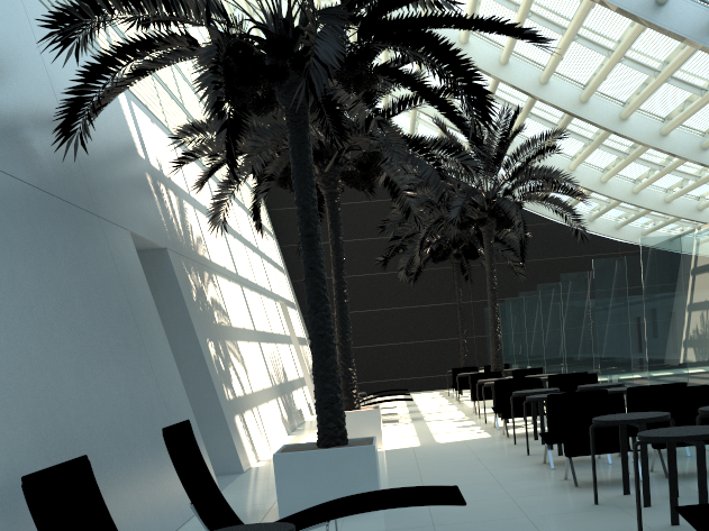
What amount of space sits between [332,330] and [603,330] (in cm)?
639

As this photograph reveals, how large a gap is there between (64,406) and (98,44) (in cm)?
812

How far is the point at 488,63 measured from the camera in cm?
2238

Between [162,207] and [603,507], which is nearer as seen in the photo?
[603,507]

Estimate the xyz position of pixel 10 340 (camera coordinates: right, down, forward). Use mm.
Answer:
(-2379, 535, 7023)

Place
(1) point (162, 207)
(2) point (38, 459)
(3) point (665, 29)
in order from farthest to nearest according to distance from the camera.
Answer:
(3) point (665, 29) > (1) point (162, 207) > (2) point (38, 459)

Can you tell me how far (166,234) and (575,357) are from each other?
7737mm

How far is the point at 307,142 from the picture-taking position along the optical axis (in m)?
10.2

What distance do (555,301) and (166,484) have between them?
12776 mm

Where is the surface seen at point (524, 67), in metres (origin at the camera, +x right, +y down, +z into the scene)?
(3.70, -4.19, 22.34)

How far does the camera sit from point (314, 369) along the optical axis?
10.0m

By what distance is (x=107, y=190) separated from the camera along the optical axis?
38.5ft

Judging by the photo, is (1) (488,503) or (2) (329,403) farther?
(2) (329,403)

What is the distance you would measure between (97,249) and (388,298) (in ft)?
81.2

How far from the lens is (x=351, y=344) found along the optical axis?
15.8 metres

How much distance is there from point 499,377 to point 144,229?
1067 centimetres

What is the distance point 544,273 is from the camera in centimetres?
3462

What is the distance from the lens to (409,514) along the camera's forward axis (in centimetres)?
890

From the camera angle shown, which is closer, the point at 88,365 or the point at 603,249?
the point at 88,365

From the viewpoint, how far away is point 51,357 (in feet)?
25.3

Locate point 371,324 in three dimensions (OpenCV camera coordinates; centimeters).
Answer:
(59, 207, 3465)

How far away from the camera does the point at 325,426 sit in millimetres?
9904

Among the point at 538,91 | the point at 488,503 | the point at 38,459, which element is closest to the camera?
the point at 38,459
